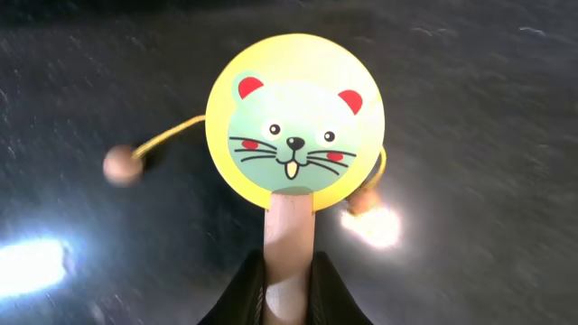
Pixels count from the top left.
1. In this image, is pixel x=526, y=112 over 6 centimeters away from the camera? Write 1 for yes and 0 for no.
1
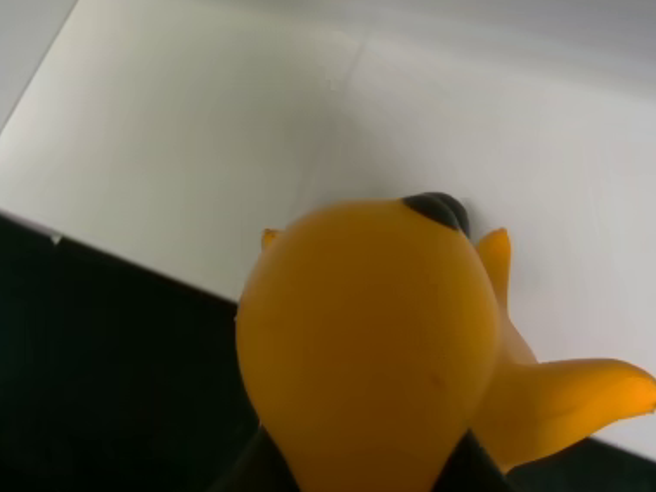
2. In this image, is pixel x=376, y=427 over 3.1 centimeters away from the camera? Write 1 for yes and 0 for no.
1
